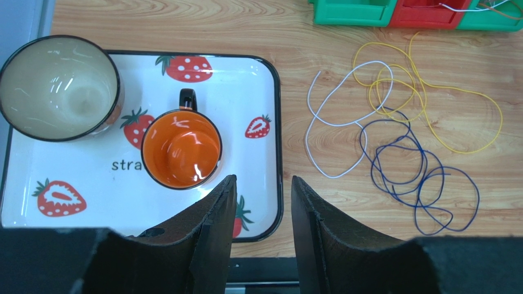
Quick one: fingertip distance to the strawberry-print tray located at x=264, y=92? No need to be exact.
Approximately 27 cm
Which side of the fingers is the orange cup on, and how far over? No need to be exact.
12 cm left
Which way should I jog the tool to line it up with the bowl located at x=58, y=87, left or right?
Left
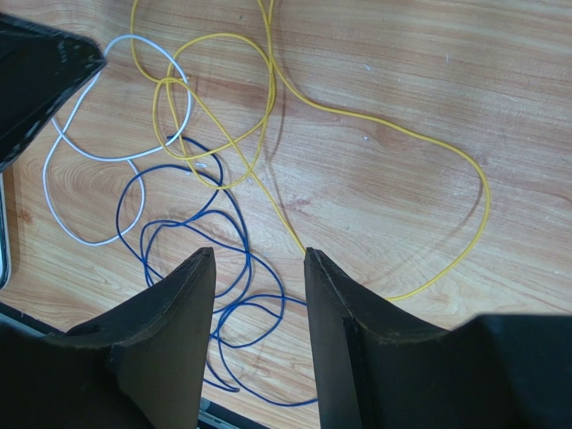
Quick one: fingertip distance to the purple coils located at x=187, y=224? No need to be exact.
Approximately 16 cm
